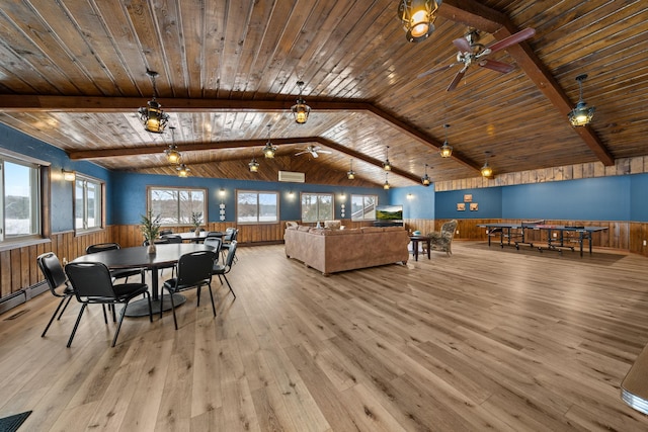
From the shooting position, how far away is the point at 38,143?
13.6ft

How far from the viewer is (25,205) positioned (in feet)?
13.4

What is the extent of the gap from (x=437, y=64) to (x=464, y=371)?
4312 millimetres

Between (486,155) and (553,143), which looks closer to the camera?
(553,143)

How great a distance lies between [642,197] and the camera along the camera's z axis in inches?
270

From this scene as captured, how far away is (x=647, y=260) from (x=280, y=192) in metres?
11.0

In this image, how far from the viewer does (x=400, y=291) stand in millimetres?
3953

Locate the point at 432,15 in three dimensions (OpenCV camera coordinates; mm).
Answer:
(729, -1342, 1643)

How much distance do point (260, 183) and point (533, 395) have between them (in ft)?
31.6

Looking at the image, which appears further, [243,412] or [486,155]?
[486,155]

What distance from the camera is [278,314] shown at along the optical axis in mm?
3129

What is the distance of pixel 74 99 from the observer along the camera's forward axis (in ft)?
10.2

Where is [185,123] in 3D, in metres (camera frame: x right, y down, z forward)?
(-2.72, -1.81, 4.83)

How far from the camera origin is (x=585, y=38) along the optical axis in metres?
3.42

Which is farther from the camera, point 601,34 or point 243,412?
point 601,34

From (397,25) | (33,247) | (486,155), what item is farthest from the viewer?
(486,155)

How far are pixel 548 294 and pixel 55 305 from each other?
7.28 m

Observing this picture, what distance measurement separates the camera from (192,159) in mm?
8188

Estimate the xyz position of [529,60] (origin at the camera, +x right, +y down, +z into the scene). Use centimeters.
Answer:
(311, -236, 372)

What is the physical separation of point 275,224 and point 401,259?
600 centimetres

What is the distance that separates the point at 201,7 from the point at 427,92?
4.42 m

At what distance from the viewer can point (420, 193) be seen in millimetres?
11656

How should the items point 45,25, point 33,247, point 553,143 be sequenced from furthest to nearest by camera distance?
1. point 553,143
2. point 33,247
3. point 45,25
